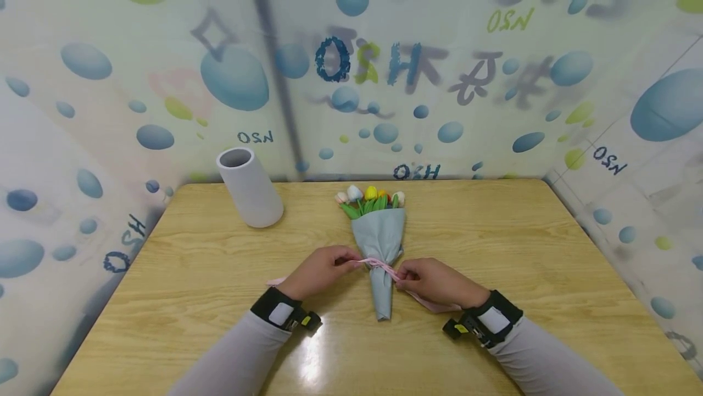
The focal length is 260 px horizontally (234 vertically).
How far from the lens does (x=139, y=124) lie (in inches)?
21.53

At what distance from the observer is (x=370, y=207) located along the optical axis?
2.028 feet

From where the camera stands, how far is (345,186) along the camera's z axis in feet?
2.269

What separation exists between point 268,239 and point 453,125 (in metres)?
0.511

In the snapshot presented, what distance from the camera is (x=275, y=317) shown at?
38.0 cm

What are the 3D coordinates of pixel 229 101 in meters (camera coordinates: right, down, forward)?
(-0.253, -0.211, 0.518)

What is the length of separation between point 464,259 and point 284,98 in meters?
0.525

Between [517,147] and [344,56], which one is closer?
[344,56]

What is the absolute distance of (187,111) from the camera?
55.0 centimetres

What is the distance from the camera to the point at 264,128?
581 millimetres

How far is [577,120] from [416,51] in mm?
400

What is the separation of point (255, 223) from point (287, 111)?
277 mm

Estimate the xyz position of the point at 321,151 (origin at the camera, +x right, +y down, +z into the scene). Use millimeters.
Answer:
(-89, -129, 661)

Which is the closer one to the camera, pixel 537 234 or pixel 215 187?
pixel 537 234

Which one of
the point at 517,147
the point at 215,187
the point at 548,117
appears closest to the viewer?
the point at 548,117

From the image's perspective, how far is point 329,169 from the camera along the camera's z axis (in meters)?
0.702

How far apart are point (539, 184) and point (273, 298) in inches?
28.86

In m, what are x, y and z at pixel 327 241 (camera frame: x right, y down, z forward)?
(-0.066, 0.109, 0.576)

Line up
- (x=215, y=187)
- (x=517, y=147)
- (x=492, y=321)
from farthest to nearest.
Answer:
(x=215, y=187) → (x=517, y=147) → (x=492, y=321)

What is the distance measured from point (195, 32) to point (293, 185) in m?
0.392

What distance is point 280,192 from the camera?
0.690m

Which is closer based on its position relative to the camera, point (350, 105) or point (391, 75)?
point (391, 75)

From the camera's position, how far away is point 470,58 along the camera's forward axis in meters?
0.485
